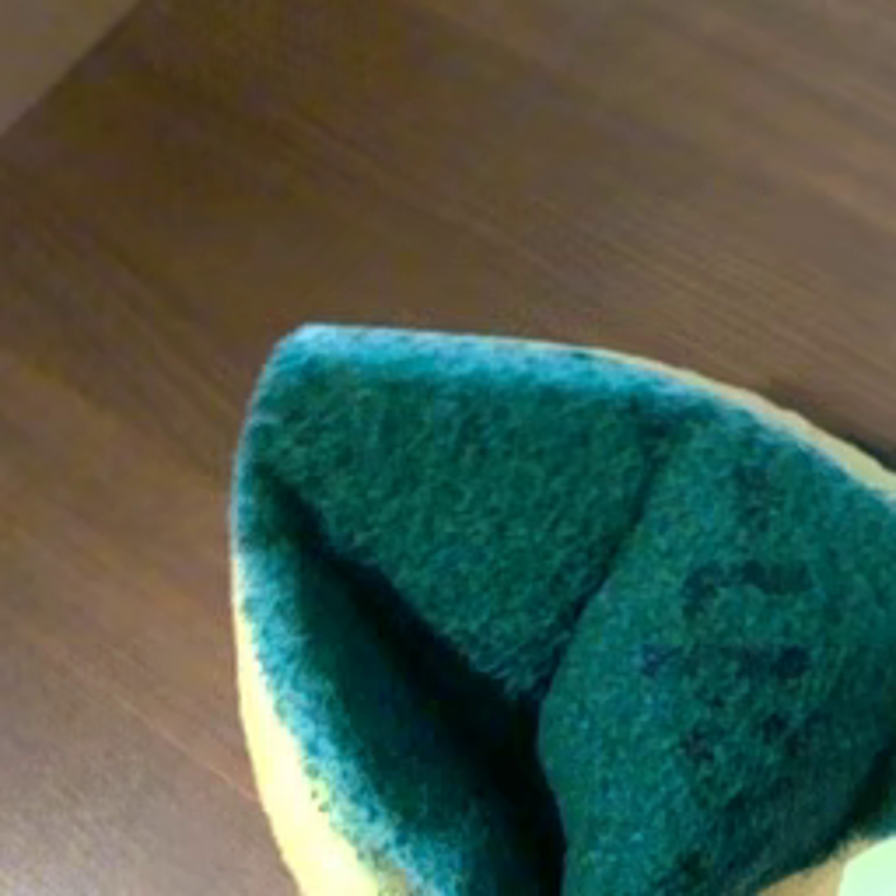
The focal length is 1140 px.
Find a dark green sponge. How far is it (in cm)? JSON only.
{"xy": [645, 666], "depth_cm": 8.5}
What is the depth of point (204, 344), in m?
0.533
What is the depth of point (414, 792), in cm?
8.5
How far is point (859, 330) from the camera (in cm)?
52.1
